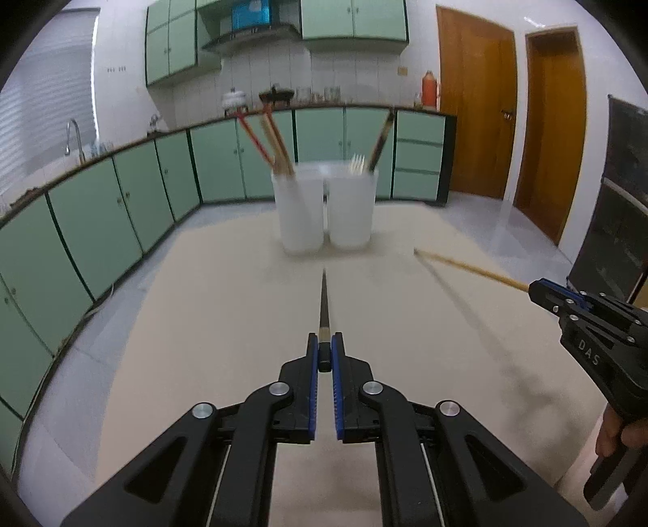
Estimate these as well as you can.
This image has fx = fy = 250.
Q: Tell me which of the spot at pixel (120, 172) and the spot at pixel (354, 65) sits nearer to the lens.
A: It's the spot at pixel (120, 172).
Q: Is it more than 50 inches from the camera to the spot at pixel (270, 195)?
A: Yes
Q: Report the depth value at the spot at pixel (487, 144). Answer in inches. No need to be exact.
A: Somewhere near 71 inches.
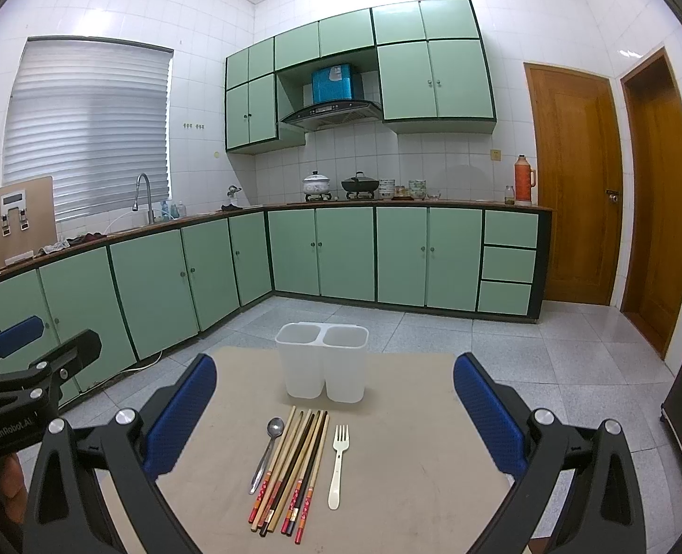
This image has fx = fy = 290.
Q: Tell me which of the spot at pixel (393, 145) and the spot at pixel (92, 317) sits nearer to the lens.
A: It's the spot at pixel (92, 317).
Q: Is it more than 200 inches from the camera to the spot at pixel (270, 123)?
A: No
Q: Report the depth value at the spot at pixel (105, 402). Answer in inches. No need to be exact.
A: Somewhere near 39 inches.
